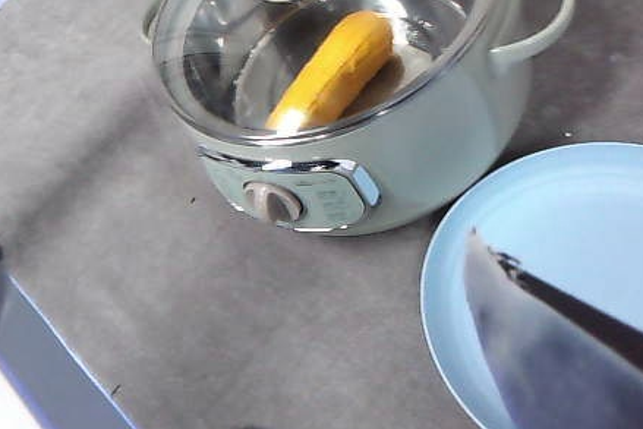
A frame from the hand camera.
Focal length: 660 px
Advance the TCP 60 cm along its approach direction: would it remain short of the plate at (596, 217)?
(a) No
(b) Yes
a
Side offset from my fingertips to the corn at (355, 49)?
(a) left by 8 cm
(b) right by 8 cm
b
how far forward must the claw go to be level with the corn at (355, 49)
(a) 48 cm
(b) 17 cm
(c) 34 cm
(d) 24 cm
c
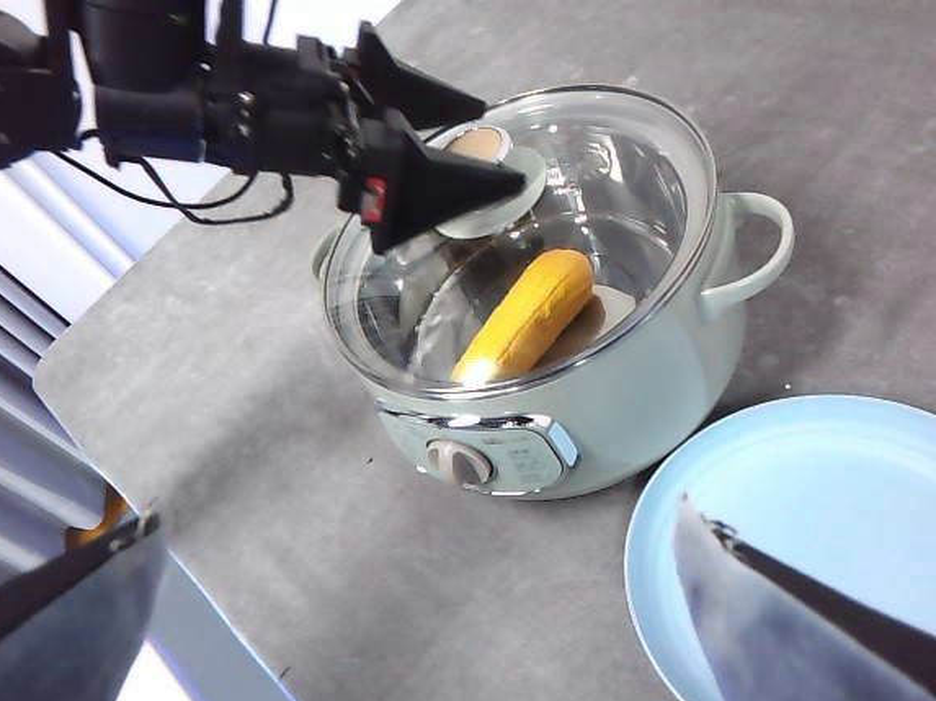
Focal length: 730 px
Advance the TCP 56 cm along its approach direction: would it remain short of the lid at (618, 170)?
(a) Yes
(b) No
b
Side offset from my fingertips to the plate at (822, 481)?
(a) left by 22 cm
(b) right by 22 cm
b
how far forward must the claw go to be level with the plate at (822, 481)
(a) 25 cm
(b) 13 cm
a
